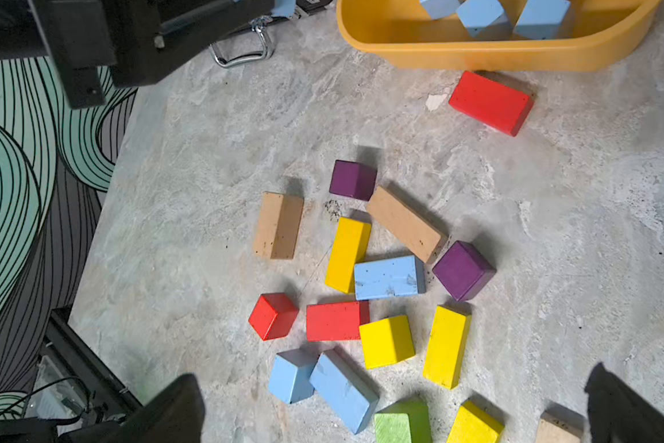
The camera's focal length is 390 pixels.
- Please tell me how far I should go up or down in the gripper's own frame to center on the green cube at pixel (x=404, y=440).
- down by 19.1 cm
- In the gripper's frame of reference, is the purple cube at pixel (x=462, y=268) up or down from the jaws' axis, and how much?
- down by 9.0 cm
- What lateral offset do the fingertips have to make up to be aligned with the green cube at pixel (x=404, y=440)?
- right by 1.2 cm
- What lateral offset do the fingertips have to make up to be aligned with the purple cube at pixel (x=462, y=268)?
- right by 5.3 cm
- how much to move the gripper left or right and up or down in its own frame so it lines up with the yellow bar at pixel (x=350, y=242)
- left by 3.3 cm, down by 11.7 cm
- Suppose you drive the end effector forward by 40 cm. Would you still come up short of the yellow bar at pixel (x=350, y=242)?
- no
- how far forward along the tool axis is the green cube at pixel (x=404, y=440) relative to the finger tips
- 10.4 cm
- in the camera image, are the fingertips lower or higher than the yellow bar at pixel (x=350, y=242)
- lower
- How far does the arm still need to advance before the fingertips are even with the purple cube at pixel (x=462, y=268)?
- 15.6 cm
